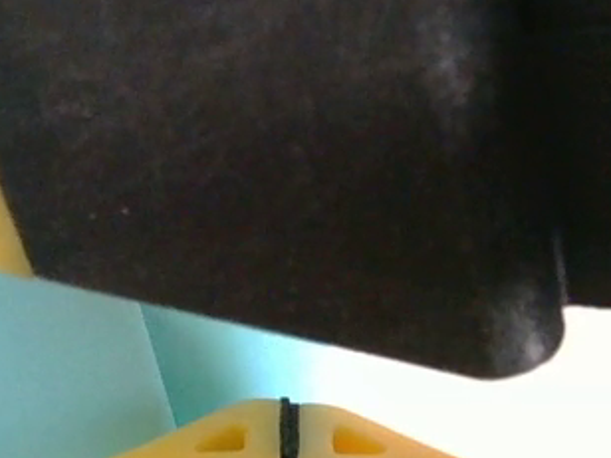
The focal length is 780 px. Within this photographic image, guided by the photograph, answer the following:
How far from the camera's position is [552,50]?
4.3 cm

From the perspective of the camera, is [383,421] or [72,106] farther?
[383,421]

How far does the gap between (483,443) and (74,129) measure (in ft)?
0.337

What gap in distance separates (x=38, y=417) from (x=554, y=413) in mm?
86

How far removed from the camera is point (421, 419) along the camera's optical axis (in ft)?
0.407

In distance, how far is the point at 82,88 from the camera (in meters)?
0.045

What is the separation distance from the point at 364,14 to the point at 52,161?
22 millimetres

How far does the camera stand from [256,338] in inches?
4.26

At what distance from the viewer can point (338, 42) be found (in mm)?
40

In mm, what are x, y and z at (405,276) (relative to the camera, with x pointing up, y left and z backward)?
(-3, -6, -47)

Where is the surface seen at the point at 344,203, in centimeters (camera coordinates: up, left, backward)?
(0.2, -0.2, -4.5)

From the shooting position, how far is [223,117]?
44 mm

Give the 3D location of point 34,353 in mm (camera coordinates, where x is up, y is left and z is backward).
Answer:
(-15, 32, -92)

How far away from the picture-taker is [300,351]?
4.40 inches

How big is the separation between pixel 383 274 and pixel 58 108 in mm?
22

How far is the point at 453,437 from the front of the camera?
128 millimetres

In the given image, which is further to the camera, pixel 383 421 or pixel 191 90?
pixel 383 421

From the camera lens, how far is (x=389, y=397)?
12.1 centimetres

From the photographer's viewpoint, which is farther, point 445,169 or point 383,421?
point 383,421

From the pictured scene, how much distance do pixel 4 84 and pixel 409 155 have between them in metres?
0.025
